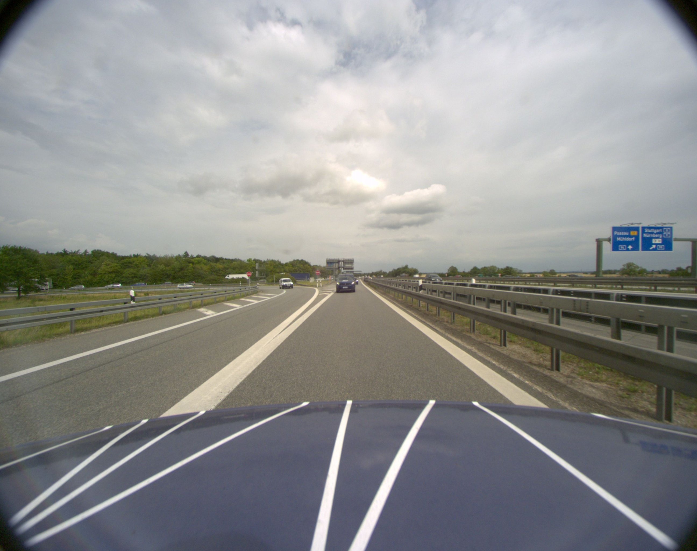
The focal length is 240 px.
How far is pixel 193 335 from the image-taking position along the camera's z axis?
7642 mm

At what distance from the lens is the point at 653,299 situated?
12.8 metres

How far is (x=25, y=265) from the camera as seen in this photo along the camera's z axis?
55905 millimetres

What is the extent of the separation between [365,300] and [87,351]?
12.5 m

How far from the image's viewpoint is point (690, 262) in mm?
39744

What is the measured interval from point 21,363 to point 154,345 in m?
2.30

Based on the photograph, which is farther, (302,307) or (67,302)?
(67,302)

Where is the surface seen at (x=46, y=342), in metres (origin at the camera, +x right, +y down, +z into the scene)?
(-9.07, 1.91, 7.31)

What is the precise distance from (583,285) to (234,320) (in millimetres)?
31129

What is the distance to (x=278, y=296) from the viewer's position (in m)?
22.6

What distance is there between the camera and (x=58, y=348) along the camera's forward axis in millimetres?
6549

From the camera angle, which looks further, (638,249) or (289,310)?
(638,249)

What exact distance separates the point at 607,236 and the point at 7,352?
60927mm

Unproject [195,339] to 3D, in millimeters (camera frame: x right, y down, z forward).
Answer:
(-4415, 1758, 6997)

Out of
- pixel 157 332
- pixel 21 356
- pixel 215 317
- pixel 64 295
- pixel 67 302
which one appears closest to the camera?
pixel 21 356

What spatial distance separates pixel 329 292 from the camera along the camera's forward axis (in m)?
24.2

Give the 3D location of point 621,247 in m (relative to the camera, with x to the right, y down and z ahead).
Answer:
(43.09, -4.79, 38.80)

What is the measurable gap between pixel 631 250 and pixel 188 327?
194 feet

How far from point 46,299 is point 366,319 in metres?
82.5

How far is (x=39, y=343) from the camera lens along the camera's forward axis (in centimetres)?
730

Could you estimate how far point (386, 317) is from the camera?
9.65 m

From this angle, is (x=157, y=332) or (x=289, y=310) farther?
(x=289, y=310)

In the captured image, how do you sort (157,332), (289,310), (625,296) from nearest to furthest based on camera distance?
(157,332) → (289,310) → (625,296)
